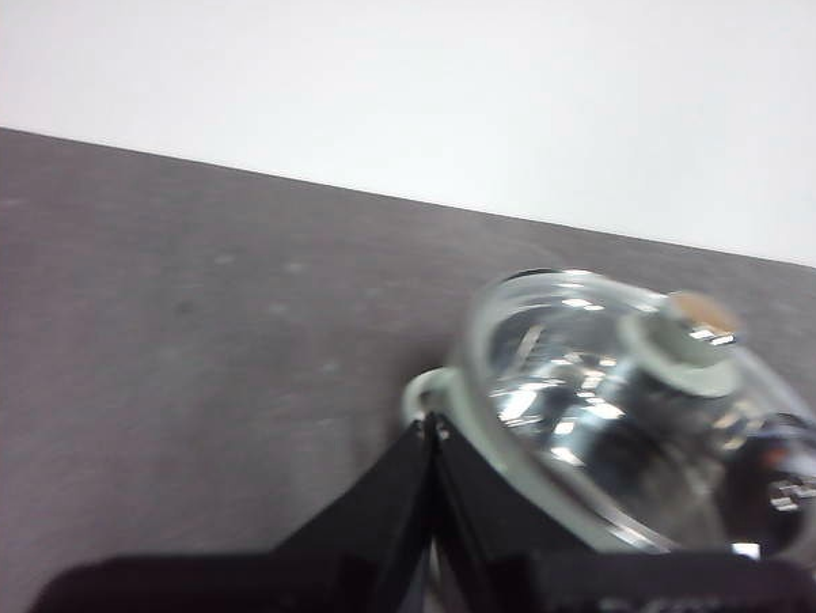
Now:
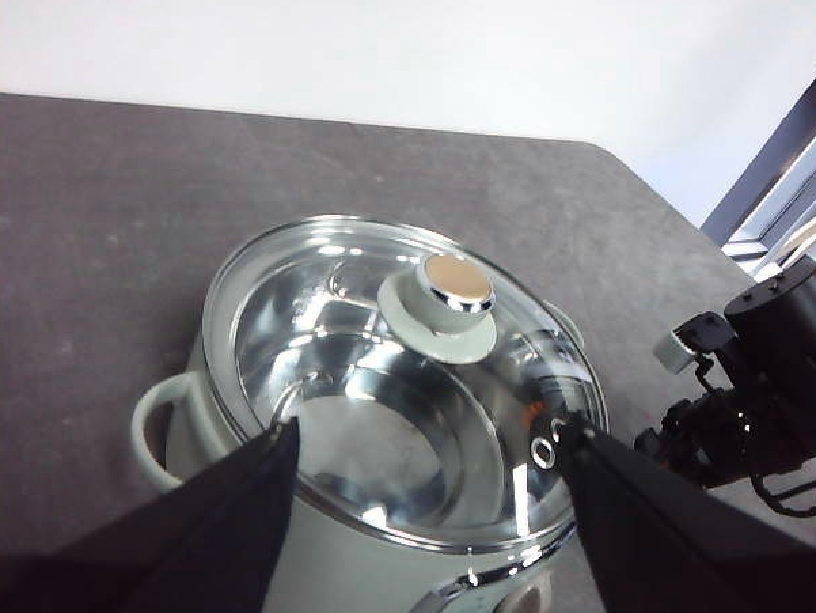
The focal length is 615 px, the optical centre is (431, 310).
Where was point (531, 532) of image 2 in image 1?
hidden
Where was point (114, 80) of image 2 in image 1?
[384, 177]
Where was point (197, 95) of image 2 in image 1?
[444, 193]
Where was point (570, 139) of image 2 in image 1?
[796, 262]
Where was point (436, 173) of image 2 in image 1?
[651, 276]
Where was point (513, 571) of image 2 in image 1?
hidden
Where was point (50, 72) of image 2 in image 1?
[340, 167]
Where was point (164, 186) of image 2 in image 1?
[413, 259]
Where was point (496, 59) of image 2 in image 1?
[720, 176]
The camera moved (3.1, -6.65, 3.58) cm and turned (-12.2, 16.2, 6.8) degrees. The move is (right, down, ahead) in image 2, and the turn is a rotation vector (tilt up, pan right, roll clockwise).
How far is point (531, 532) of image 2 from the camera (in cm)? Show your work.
Match in image 1: hidden, so can't triangulate
Estimated depth ~ 29.1 cm
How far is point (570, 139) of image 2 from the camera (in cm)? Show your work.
Match in image 1: (796, 262)
Lens distortion: small
Without the rotation = (796, 262) rotated by (12.2, -16.2, -6.8) degrees = (585, 108)
Parallax in y = 108 - 139 = -31 px
Pixels from centre = 108 - 310 = -202 px
Depth = (focal length * move down - pixels from centre * move ahead) / parallax = (615 * (-6.65) - (-202) * 3.58) / (-31) = (-4089.75 - (-723.16)) / (-31) = -3366.59 / (-31) = 108.6 cm
